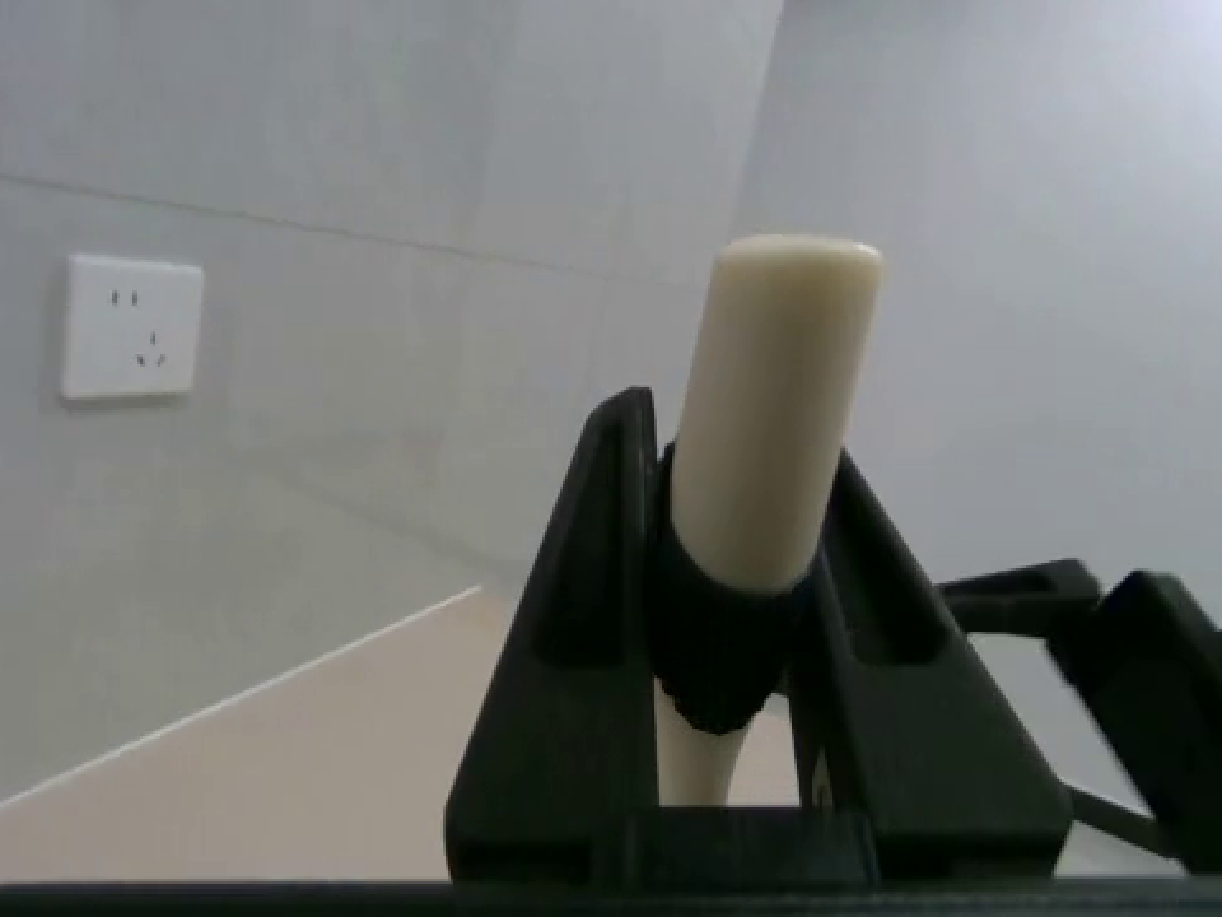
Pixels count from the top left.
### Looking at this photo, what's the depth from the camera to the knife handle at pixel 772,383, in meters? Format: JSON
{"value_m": 0.068}

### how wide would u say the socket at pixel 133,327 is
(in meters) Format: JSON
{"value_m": 0.087}

